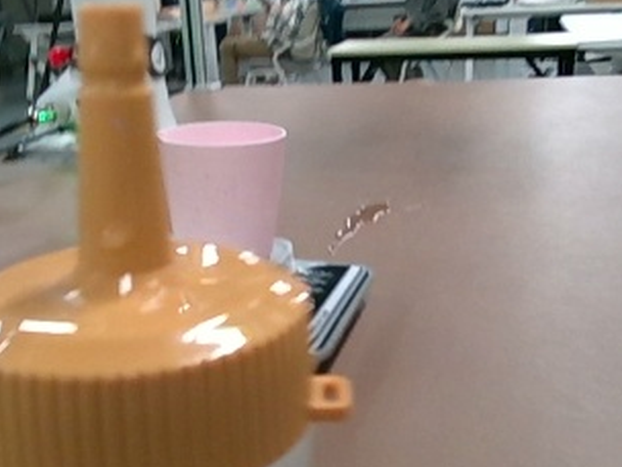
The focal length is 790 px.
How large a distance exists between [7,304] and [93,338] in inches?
0.61

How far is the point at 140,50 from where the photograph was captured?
0.341ft

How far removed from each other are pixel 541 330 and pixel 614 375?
0.06m

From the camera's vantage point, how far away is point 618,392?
39.8 centimetres

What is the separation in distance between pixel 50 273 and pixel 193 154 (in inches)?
13.01

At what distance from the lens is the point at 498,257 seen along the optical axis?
0.60 meters

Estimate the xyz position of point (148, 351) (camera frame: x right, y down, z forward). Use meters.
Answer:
(-0.020, 0.014, 0.096)

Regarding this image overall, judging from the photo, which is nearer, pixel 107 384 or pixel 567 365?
pixel 107 384

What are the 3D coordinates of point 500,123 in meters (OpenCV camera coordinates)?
(0.268, -0.155, 1.136)

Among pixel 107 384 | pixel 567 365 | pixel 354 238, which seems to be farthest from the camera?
pixel 354 238

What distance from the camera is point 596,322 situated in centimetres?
47.7

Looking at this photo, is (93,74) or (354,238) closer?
(93,74)

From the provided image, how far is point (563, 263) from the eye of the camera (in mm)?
577

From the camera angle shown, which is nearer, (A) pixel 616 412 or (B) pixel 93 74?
(B) pixel 93 74

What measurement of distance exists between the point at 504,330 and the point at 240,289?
39.1 centimetres

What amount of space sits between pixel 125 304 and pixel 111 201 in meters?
0.01

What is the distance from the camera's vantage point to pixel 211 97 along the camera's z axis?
1568mm

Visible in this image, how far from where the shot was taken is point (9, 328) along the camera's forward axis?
0.10m

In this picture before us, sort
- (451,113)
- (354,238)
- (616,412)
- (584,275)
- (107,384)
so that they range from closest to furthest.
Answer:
(107,384) < (616,412) < (584,275) < (354,238) < (451,113)

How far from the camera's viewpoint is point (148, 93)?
0.348 ft

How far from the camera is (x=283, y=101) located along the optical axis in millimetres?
1450

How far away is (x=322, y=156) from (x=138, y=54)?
87.5 centimetres

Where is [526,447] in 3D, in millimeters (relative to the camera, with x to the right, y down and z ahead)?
(97, 96, 354)
